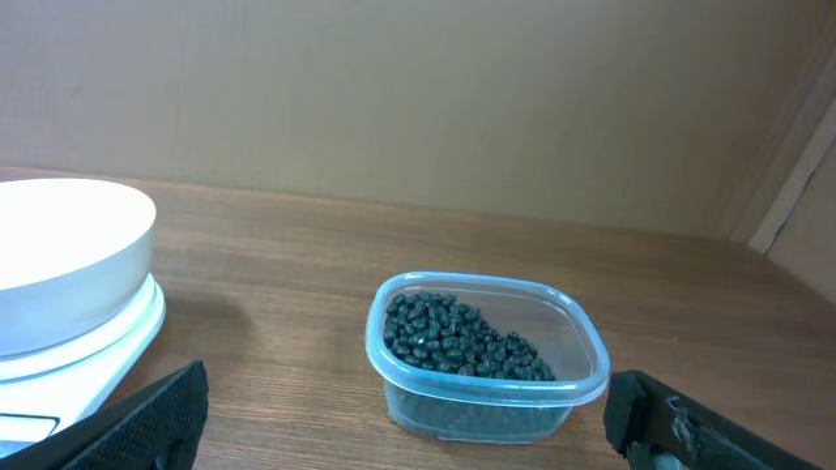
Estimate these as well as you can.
Is the round white bowl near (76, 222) left or right of the robot hand? Tell me briefly. -> Left!
Depth to the round white bowl, please. Tell me briefly. -> Around 35.7 cm.
To get my fingers lined up with the scale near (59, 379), which way and how far do I move sideways? Tell me briefly. -> My estimate is 22.9 cm left.
If the end effector travels 10 cm straight along where it's pointed, does it stop short of the scale? (Y/N) -> Y
